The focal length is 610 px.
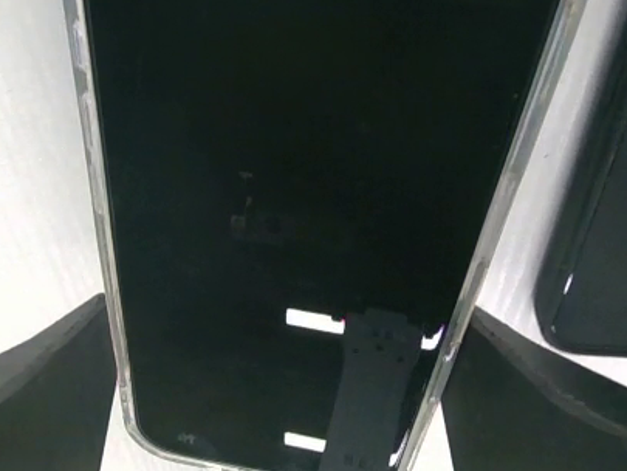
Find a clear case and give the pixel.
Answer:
(299, 151)

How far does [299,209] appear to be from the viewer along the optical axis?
0.350 ft

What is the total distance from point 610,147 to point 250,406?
0.102 meters

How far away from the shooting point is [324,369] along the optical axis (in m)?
0.130

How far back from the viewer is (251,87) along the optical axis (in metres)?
0.094

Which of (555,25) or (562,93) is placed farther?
(562,93)

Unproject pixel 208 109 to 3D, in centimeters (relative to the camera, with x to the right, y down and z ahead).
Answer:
(-1.7, -2.0, 9.7)

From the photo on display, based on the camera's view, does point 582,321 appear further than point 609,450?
Yes

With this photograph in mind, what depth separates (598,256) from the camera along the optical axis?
0.163 meters

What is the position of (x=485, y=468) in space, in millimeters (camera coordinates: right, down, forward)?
(31, 42, 109)

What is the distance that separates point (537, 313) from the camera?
0.596 ft

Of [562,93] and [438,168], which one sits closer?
[438,168]

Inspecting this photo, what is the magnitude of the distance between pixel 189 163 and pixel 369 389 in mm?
63

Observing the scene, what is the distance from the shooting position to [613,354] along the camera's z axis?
0.190m

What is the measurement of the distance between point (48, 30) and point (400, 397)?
115 millimetres

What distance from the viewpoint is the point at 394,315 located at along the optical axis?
118 millimetres

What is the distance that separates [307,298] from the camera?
0.118 m

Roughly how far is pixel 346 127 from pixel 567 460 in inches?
2.22
